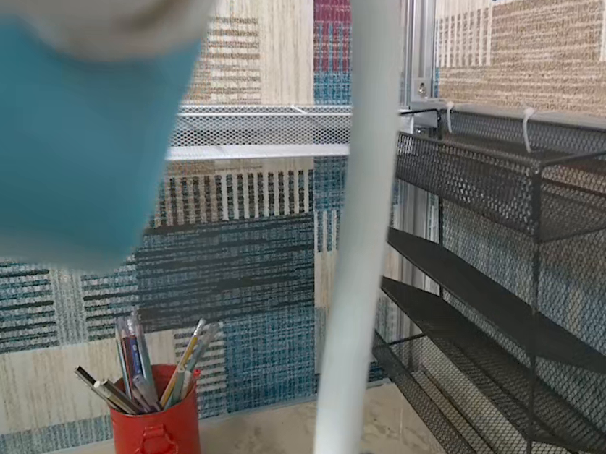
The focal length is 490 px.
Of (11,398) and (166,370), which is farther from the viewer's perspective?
(11,398)

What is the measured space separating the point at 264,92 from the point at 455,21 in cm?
26.7

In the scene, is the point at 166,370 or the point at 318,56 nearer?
the point at 166,370

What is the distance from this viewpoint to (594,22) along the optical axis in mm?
418

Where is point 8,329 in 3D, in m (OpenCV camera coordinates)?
(-0.378, 0.122, 0.662)

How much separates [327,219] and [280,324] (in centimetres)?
16.8

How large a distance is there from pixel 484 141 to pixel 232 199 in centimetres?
34.4

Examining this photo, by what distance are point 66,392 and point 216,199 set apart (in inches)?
12.67

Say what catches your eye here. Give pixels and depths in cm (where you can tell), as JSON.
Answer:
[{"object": "cord", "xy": [360, 159]}, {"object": "red pen cup", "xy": [155, 447], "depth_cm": 52.7}]

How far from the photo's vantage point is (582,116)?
17.25 inches

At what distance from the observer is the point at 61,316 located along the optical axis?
2.212 feet

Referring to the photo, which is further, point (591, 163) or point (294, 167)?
point (294, 167)

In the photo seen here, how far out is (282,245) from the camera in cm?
72.9

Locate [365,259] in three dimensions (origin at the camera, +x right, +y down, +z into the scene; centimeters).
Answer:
(1.0, 0.4, 7.1)

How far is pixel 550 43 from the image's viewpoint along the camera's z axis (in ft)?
1.545

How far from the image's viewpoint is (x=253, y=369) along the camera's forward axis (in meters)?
0.768

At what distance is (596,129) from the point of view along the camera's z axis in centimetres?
38.8

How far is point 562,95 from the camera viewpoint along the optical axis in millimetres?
465
